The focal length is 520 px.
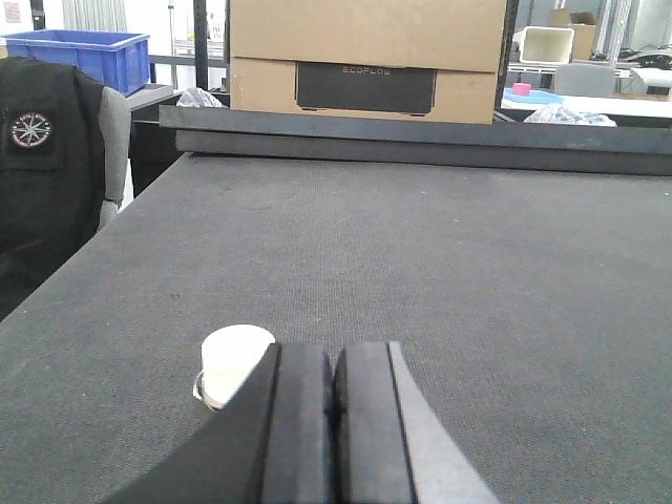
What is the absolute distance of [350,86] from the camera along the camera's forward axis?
914 mm

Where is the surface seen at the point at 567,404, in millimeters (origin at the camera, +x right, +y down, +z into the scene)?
(161, 117, 346)

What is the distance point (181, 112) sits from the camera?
0.899 meters

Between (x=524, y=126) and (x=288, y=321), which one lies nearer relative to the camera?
(x=288, y=321)

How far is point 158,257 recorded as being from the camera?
536 mm

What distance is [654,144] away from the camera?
37.61 inches

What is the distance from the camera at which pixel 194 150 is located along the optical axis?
916 mm

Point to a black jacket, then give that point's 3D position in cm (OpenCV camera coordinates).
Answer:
(47, 168), at (-50.2, -10.9, 95.1)

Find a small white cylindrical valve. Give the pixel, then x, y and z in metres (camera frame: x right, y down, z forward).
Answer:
(233,362), at (-0.048, 0.072, 0.279)

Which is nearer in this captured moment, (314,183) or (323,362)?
(323,362)

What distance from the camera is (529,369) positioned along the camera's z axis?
382mm

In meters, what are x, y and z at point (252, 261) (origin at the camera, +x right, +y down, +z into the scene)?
(-0.073, 0.035, 0.532)

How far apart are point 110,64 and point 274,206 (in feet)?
3.333

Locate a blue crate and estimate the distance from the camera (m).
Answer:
[89, 54], 1.436 m

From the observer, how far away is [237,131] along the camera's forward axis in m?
0.899

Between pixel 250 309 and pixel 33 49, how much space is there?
132.2 centimetres

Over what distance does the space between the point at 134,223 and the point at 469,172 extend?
0.553 meters

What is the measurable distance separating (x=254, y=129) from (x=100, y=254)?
0.425 metres

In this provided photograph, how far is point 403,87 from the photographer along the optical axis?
36.22 inches

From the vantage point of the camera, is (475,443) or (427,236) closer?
(475,443)
